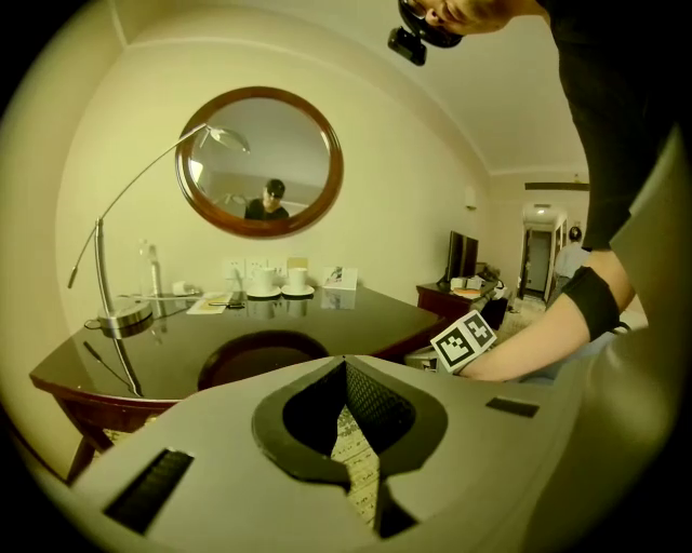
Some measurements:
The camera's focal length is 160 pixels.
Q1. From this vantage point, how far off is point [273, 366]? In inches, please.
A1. Estimated at 10.5 in.

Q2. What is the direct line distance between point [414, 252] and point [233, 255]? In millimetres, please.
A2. Approximately 1202 mm.

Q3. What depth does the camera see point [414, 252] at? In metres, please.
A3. Approximately 1.219 m.

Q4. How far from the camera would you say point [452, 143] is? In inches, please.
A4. The camera is 55.5 in from point [452, 143].

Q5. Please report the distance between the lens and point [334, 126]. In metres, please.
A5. 0.747 m from the camera.

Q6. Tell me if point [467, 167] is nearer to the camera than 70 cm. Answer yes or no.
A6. No

